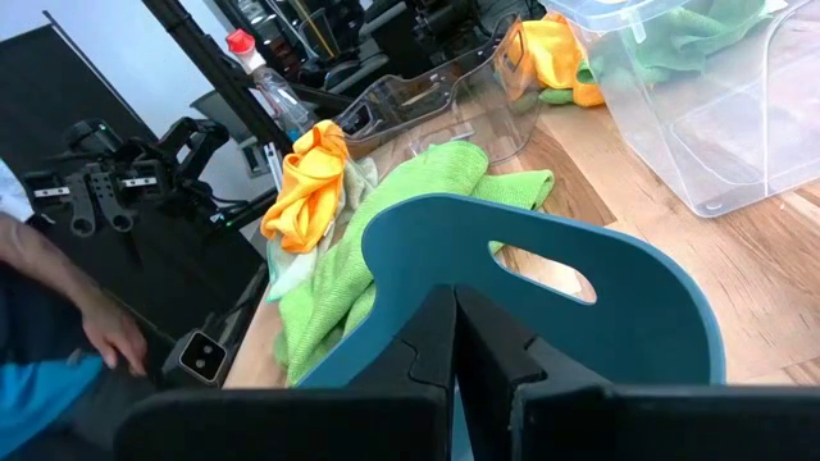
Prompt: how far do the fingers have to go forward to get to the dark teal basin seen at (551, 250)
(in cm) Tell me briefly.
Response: 4.8 centimetres from the fingertips.

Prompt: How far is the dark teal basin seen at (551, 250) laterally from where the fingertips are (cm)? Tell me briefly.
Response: Around 4.0 centimetres to the right.

